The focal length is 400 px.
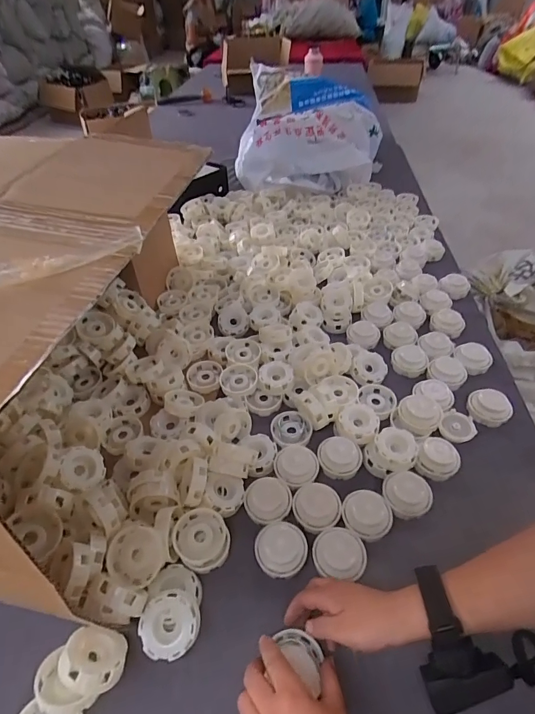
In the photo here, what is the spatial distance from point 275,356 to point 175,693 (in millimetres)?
479

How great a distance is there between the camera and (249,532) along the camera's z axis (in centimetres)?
53.4

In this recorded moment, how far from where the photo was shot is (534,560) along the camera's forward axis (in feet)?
1.129

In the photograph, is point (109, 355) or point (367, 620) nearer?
point (367, 620)

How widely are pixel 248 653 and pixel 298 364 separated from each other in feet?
1.392

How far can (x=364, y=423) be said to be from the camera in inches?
24.14

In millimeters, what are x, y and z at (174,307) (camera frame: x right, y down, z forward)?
(-204, -107, 864)

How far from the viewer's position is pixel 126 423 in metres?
0.664

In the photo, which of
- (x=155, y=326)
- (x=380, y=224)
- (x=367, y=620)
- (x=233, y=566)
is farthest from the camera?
(x=380, y=224)

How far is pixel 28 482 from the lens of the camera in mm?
537

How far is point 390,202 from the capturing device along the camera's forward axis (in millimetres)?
1192

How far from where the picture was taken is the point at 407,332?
2.484 ft

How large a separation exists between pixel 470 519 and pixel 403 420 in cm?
15.6

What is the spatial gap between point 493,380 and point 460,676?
1.595ft

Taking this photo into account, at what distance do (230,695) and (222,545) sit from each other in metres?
0.148

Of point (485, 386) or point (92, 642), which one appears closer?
point (92, 642)

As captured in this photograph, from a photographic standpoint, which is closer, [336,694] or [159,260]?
[336,694]

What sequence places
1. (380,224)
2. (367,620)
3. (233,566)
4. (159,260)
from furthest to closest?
(380,224), (159,260), (233,566), (367,620)

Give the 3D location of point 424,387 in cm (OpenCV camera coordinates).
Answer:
(26.0, 5.1, 65.6)

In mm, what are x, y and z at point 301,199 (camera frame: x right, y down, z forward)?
(100, -462, 1162)

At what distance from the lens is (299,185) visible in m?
1.216

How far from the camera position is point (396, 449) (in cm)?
57.9

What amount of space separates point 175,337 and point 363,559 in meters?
0.481
